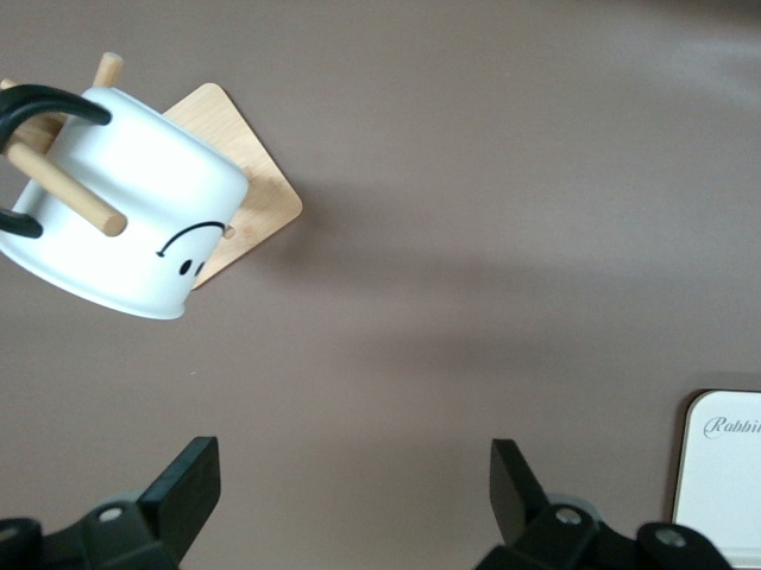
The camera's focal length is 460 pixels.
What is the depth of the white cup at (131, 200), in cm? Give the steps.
Actual span ≈ 8.8 cm
Edges: (79, 294), (174, 124)
Span in the image = sqrt((174 - 79)^2 + (294 - 124)^2) = 195 px
Distance from the camera = focal length * actual span / span in the image = 460 * 8.8 / 195 = 20.8 cm
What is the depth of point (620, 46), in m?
0.496
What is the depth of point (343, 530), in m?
0.533
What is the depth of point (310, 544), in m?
0.532
